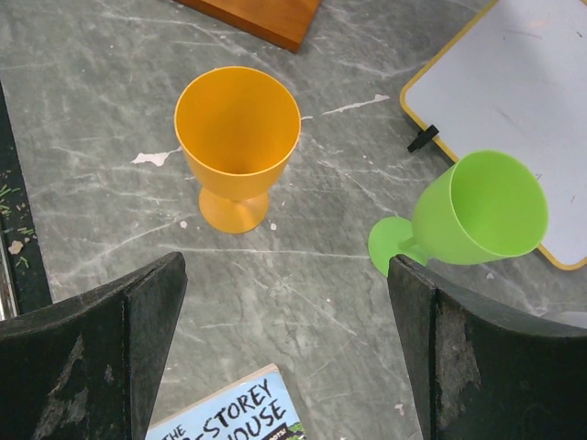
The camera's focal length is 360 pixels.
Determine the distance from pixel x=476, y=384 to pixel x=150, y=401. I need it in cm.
Approximately 9.5cm.

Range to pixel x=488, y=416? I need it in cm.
Approximately 7.7cm.

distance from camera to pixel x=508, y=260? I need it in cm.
Approximately 44.1cm.

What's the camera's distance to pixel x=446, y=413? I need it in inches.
Approximately 3.7in.

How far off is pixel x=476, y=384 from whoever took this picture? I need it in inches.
Approximately 3.1in.

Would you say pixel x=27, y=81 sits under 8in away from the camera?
No.

